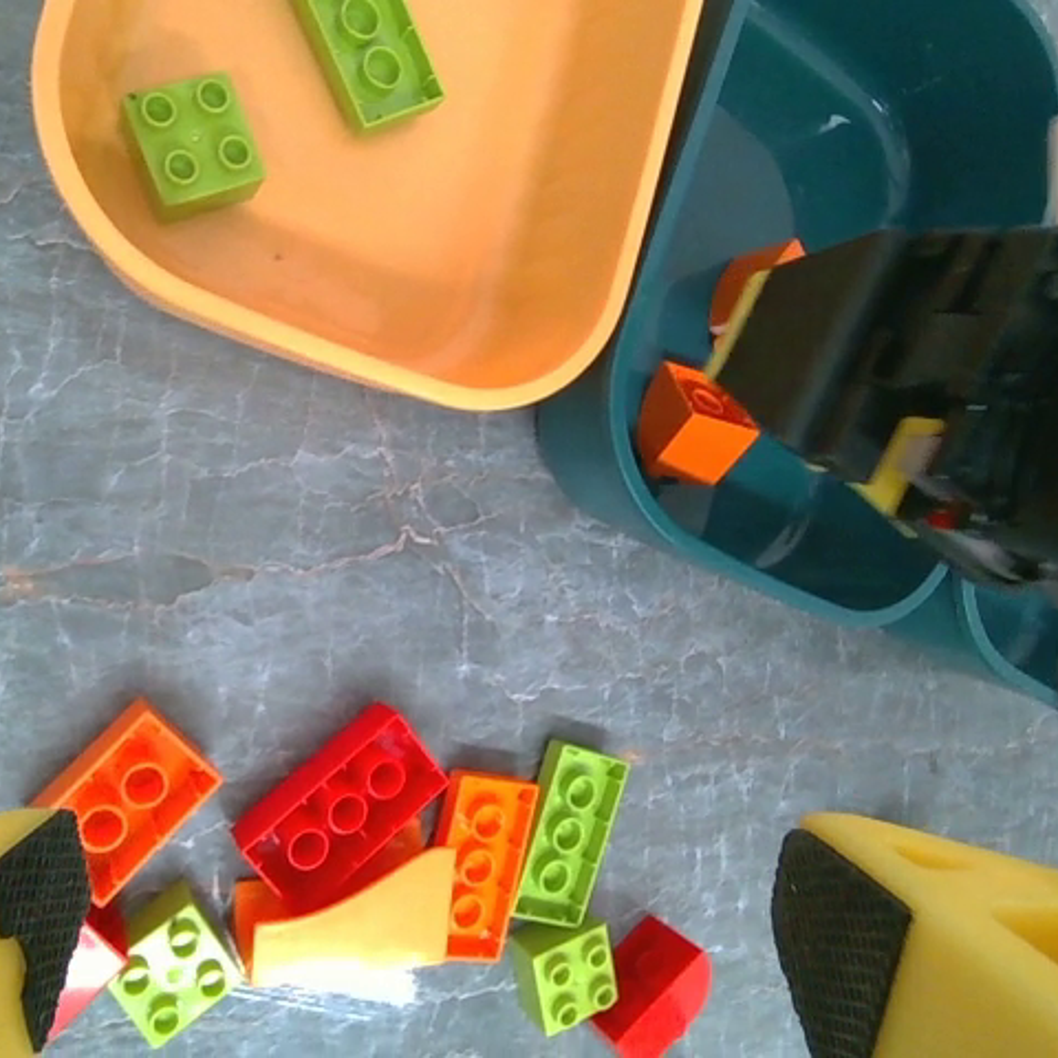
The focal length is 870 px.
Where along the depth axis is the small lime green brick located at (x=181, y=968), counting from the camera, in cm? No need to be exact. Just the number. 26
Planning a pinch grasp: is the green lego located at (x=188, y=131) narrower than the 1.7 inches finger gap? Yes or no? yes
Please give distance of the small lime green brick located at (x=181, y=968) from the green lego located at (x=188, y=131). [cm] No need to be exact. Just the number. 24
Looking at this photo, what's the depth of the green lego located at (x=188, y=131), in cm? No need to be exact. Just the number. 24
